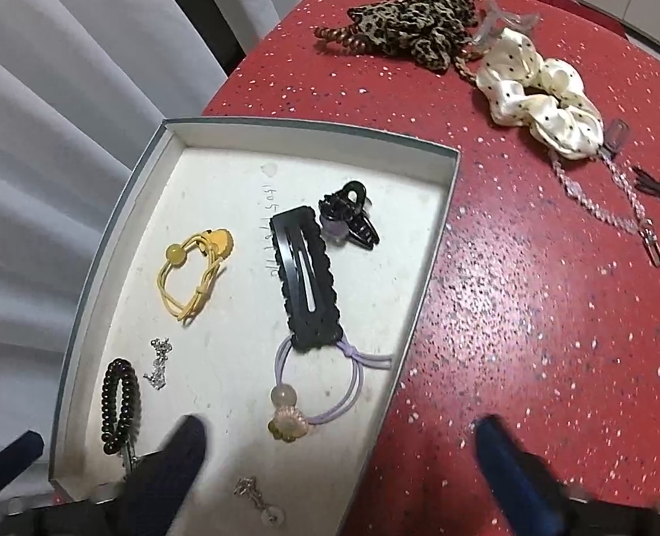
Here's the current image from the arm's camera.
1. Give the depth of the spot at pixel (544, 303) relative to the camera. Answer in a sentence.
From the viewpoint of this photo, the spot at pixel (544, 303) is 0.17 metres away.
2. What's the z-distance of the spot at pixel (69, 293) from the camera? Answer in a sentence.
In camera coordinates, the spot at pixel (69, 293) has a depth of 0.38 metres.
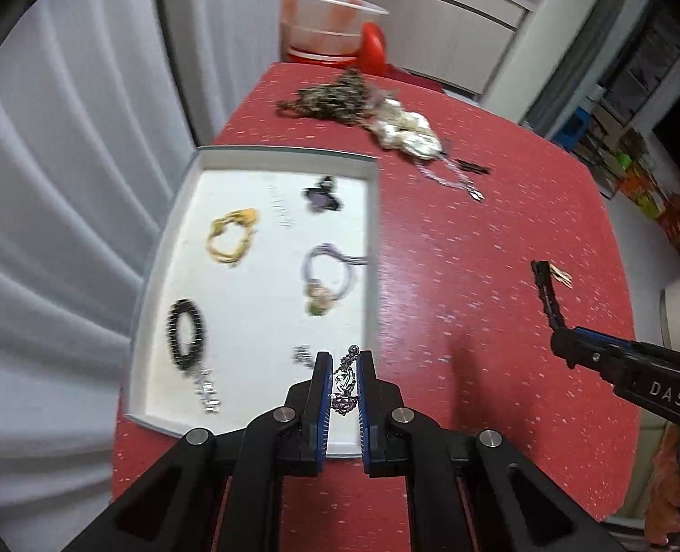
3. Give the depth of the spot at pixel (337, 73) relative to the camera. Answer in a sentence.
From the viewpoint of this photo, the spot at pixel (337, 73) is 0.43 metres away.
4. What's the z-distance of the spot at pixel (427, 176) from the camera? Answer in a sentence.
In camera coordinates, the spot at pixel (427, 176) has a depth of 0.33 metres.
